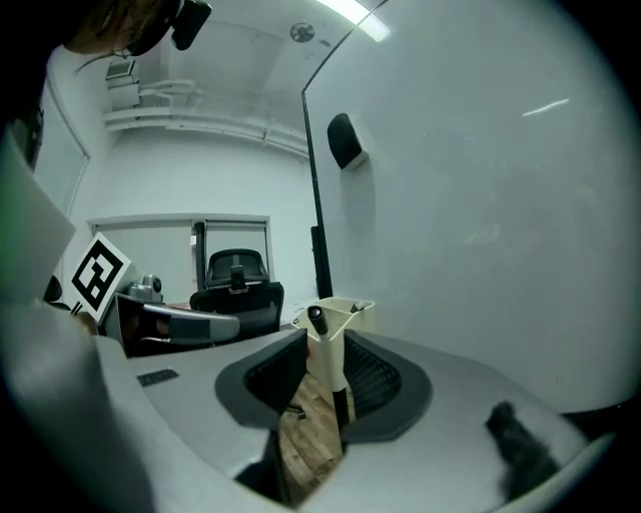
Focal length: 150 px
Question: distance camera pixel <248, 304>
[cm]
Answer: 77.8 centimeters

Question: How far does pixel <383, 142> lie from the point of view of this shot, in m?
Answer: 0.191 meters

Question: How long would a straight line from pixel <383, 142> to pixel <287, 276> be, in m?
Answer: 1.775 meters

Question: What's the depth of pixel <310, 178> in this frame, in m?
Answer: 2.229 meters

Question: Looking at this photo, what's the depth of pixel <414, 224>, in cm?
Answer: 17.1 centimeters

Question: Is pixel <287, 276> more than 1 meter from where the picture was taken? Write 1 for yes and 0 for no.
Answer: 1

